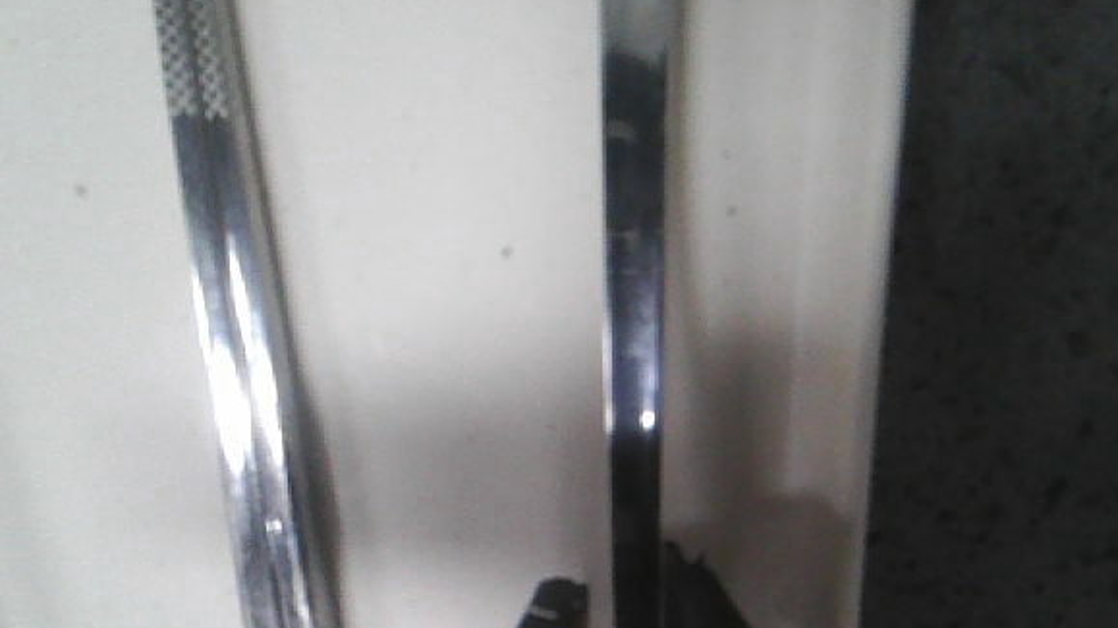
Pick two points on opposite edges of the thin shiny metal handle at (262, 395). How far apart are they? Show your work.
Actual size ~ 1.1 cm
Opposite edges: (214, 403), (292, 391)
Size in pixels = sqrt((292 - 214)**2 + (403 - 391)**2) = 79 px
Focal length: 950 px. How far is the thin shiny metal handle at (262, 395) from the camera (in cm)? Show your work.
Depth = focal length * actual size / size in pixels = 950 * 1.1 / 79 = 13.2 cm
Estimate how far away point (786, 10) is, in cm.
11.0
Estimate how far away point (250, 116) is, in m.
0.121
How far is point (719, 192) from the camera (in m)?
0.116
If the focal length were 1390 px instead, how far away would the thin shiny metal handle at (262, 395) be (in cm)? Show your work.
Depth = focal length * actual size / size in pixels = 1390 * 1.1 / 79 = 19.4 cm
